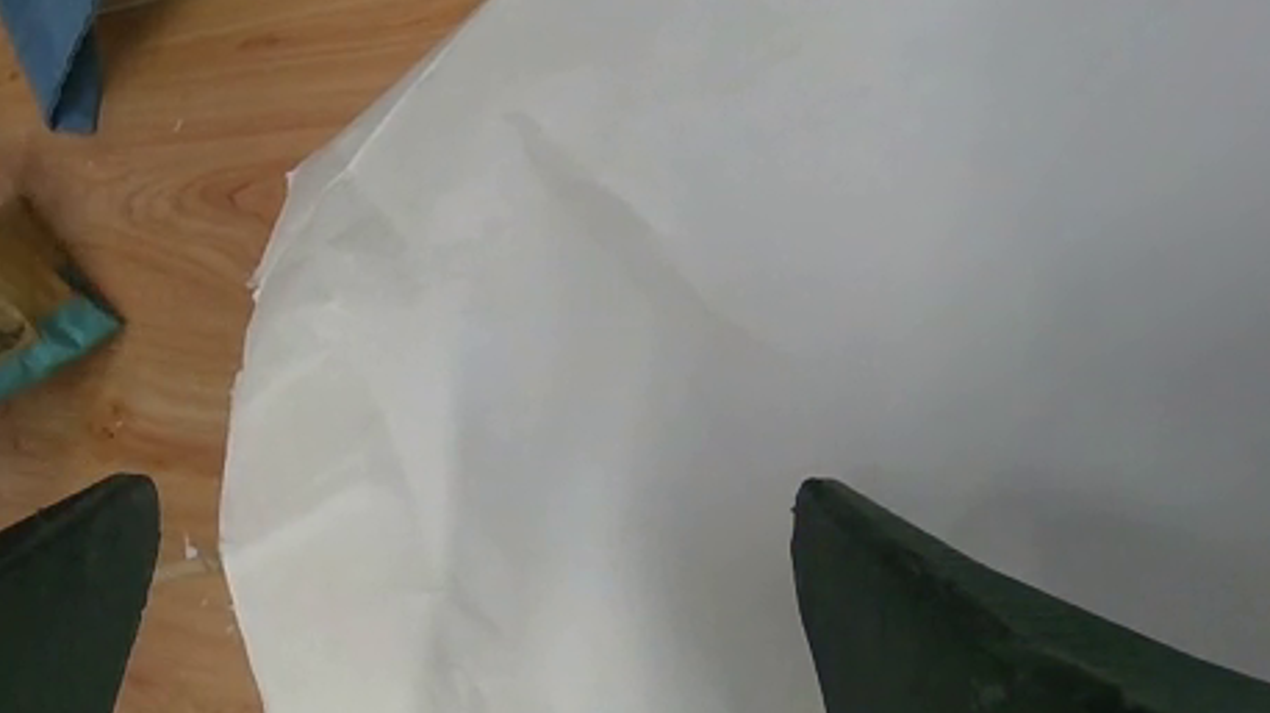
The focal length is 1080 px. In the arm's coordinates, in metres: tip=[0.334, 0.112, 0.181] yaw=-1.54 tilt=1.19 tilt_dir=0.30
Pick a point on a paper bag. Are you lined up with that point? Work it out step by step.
Paper bag: pixel (885, 123)
Spot straight below the gripper: (655, 537)
Offset right in the image ≈ 0.048 m
Offset up in the image ≈ 0.067 m
Image right, in the arm's axes = (cos(yaw), sin(yaw)) = (cos(-1.54), sin(-1.54)) = (0.031, -1.000)
Image up, in the arm's axes = (-sin(yaw), cos(yaw)) = (1.000, 0.031)
Move = offset right * image right + offset up * image up = 0.048 * (0.031, -1.000) + 0.067 * (1.000, 0.031) = (0.068, -0.046) m
Target = tip + move = (0.334, 0.112) + (0.068, -0.046) = (0.402, 0.066) m
Length of the move = sqrt(0.068^2 + (-0.046)^2) = 0.082 m
Lined up (within 0.02 m)? 0.082 >= 0.02, so no
